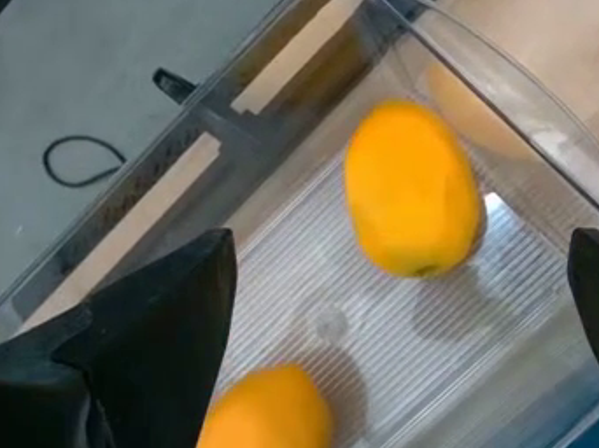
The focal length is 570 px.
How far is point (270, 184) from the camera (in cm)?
29.9
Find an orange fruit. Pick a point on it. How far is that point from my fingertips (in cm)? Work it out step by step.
Where the fingertips would meet: pixel (403, 259), depth ~ 11.0 cm
Orange fruit: pixel (412, 198), depth ~ 21.8 cm
Ahead = object depth - fingertip depth = 21.8 - 11.0 = 10.8 cm
Right of the fingertips ~ 1.4 cm
Down from the fingertips ~ -0.4 cm
Straight-line distance = sqrt(ahead**2 + right**2 + down**2) = sqrt(10.8**2 + 1.4**2 + (-0.4)**2) = 10.9 cm
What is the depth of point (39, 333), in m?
0.067
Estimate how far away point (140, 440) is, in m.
0.071
